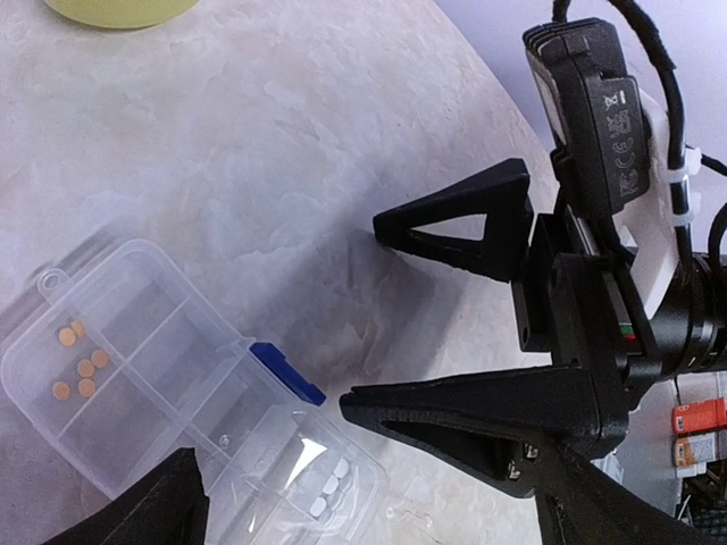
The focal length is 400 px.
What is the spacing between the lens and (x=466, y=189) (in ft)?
0.582

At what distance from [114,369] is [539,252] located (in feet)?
0.610

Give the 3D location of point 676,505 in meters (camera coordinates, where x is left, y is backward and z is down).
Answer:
(-0.583, -0.498, 0.435)

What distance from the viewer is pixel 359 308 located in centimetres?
18.4

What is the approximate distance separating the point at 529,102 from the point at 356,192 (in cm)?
39.9

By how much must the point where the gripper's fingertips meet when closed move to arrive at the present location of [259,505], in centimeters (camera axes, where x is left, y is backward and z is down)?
(3.9, -3.2, 3.4)

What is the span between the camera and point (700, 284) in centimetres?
11.8

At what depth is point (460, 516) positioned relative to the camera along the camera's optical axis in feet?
0.601

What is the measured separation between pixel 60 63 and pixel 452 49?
1.157ft

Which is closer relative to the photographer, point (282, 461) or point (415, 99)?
point (282, 461)

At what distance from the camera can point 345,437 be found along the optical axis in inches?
6.23

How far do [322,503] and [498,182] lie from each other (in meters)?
0.156

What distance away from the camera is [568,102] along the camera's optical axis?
3.22 inches

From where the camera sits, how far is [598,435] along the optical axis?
0.085 metres

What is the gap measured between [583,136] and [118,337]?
0.150 meters

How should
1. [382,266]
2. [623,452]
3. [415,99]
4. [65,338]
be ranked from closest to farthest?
[65,338] → [382,266] → [415,99] → [623,452]

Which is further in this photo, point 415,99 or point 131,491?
point 415,99

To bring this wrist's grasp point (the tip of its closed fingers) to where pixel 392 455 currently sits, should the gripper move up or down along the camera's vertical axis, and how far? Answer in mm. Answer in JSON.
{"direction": "down", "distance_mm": 32}

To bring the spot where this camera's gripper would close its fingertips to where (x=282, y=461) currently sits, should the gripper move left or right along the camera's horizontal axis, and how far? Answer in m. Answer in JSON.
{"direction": "left", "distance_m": 0.032}

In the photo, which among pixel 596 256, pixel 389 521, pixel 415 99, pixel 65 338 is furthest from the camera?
pixel 415 99

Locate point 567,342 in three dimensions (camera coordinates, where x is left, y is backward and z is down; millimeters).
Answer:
(-65, -117, 22)

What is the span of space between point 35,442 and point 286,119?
177 millimetres

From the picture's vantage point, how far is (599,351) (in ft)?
0.329

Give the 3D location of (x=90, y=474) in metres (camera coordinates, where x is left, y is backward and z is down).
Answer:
(0.086, -0.094, 0.063)

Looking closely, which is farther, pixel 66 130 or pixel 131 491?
pixel 66 130

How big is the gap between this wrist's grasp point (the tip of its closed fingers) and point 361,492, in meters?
0.073

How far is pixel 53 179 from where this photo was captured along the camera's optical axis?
0.365 feet
